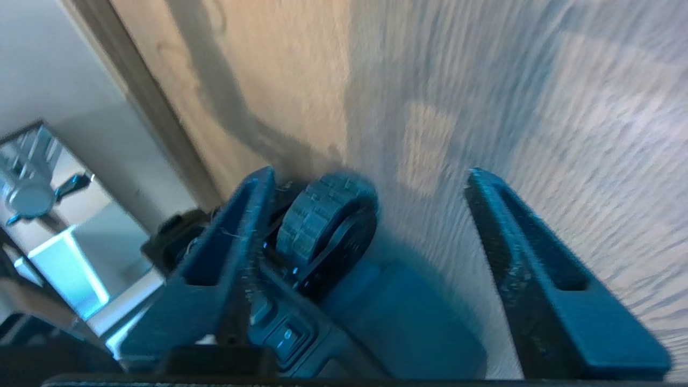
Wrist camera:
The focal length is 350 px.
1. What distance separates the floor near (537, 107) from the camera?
234mm
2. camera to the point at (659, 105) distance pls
187mm
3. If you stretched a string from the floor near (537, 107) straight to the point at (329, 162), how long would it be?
290mm
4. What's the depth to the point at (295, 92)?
429mm
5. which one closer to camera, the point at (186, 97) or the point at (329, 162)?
The point at (329, 162)
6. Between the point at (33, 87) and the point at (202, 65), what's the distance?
350mm
